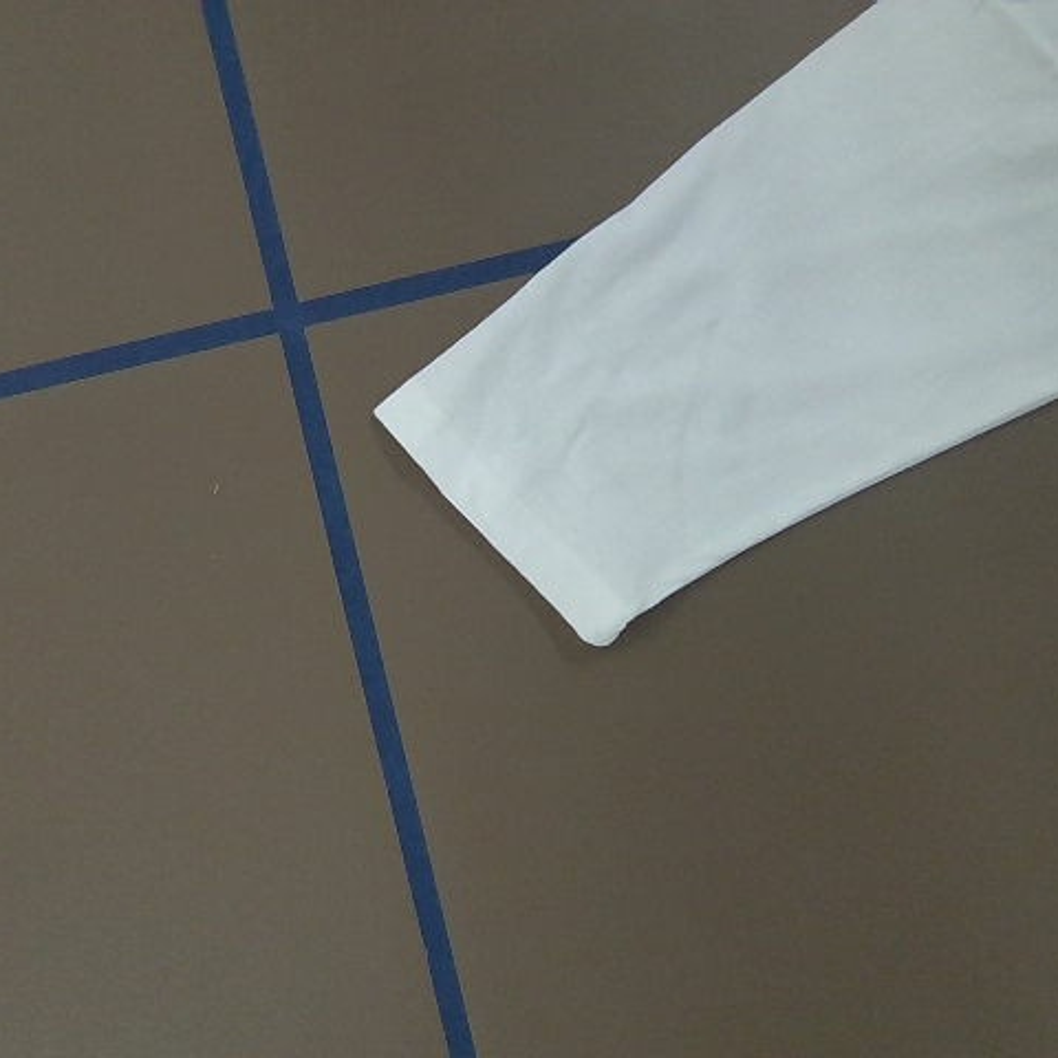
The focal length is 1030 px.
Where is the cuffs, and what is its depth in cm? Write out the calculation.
Pixel: (516, 519)
Endpoints: (395, 392), (619, 633)
Size in pixels = sqrt((619 - 395)^2 + (633 - 392)^2) = 329 px
Real size: about 12.7 cm
Distance = focal length * real size / size in pixels = 1030 * 12.7 / 329 = 39.8 cm
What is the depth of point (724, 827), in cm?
39.4
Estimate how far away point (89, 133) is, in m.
0.401
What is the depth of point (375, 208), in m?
0.402
